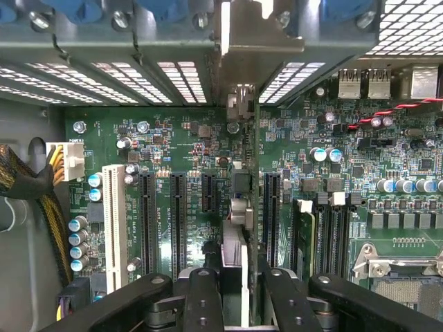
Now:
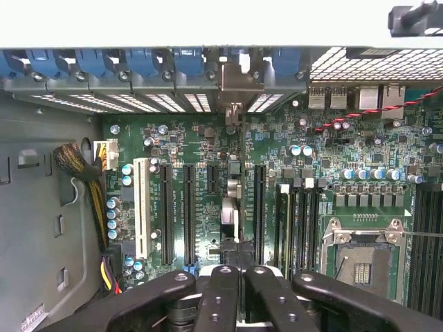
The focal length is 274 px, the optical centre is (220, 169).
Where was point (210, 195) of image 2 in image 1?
[205, 213]
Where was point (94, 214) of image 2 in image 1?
[51, 240]
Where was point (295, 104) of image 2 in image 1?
[321, 92]
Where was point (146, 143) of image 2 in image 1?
[120, 145]
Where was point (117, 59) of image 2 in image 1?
out of view
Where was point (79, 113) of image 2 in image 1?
[27, 104]
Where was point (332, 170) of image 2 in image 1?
[366, 180]
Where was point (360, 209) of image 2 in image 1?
[403, 231]
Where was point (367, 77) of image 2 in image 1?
[430, 50]
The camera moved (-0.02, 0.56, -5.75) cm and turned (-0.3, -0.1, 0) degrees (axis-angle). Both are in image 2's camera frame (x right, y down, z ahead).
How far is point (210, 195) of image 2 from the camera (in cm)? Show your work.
Match in image 1: (205, 213)
Lens distortion: small
With the camera's turn undone = (205, 213) rotated by (0.3, 0.1, 0) degrees = (205, 212)
Disparity in y = 212 − 195 = 17 px
Pixels from centre = 212 − 169 = 43 px
Depth = (focal length × move down − pixels from centre × move ahead) / disparity = (274 × 0.56 − 43 × (-5.75)) / 17 = (153.44 − (-247.25)) / 17 = 400.69 / 17 = 23.6 cm
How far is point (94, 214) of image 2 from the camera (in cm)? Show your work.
Match in image 1: (51, 240)
Lens distortion: small
With the camera's turn undone = (51, 240) rotated by (0.3, 0.1, 0) degrees = (52, 238)
Disparity in x = 52 − 94 = -42 px
Pixels from centre = 52 − 220 = -168 px
Depth = (focal length × move right − pixels from centre × move ahead) / disparity = (274 × (-0.02) − (-168) × (-5.75)) / (-42) = (-5.48 − 966) / (-42) = -971.48 / (-42) = 23.1 cm
